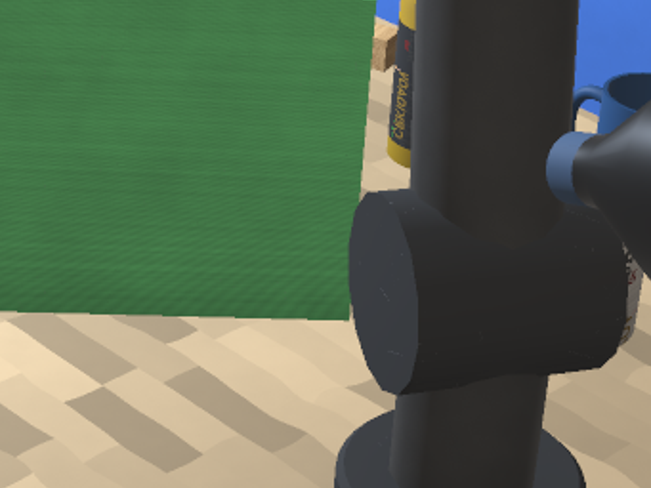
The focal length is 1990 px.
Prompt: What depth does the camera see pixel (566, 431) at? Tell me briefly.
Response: Roughly 1168 millimetres.

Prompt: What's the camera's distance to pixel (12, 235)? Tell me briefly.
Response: Maybe 1217 millimetres.

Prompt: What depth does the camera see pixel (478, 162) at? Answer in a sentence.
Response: Pixel (478, 162) sits about 948 millimetres away.

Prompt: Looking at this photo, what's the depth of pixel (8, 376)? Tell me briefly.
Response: 1182 millimetres or so.

